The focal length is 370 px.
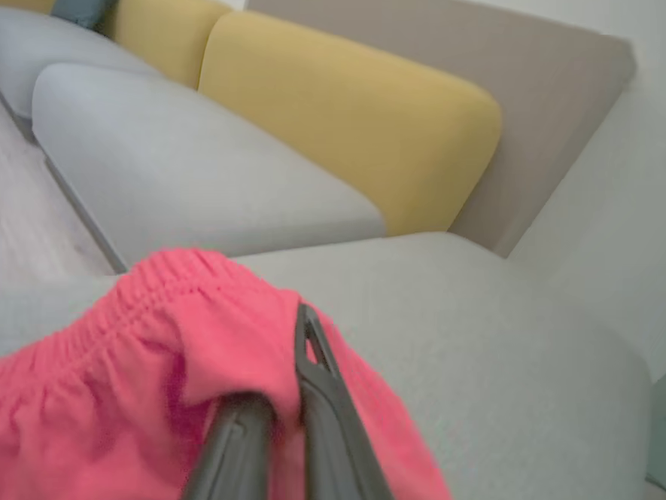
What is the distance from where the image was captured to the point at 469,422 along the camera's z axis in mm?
373

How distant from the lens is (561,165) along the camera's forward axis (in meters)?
1.08

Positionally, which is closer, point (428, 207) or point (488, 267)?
point (488, 267)

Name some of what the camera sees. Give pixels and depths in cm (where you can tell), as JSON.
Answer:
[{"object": "red garment", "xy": [119, 378]}, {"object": "seat", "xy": [518, 349], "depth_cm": 53.0}]

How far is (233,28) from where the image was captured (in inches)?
56.08

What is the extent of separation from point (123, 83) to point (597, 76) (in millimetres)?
1273

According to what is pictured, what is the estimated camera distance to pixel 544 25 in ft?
3.36

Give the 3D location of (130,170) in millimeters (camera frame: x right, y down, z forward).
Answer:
(-421, -166, 737)

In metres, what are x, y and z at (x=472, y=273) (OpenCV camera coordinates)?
(0.251, 0.044, 0.718)

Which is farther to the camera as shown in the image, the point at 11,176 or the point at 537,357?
the point at 11,176

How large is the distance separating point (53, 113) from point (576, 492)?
4.588 feet

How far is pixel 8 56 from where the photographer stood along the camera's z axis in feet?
4.17

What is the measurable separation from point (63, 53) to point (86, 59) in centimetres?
8.2

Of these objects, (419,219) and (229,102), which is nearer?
(419,219)

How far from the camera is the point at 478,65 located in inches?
45.14

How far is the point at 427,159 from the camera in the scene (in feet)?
3.26

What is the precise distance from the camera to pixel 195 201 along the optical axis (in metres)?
0.65

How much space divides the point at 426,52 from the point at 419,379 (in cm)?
116.7
